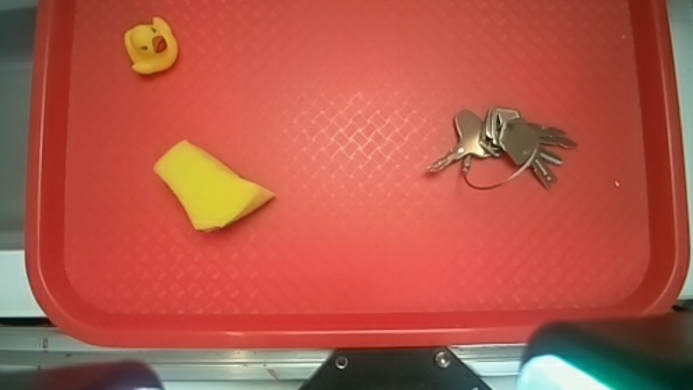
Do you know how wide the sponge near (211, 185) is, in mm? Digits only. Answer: 37
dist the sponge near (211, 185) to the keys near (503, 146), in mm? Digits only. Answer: 176
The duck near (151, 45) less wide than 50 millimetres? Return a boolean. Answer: True
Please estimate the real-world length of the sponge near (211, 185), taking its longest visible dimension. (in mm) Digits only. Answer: 58
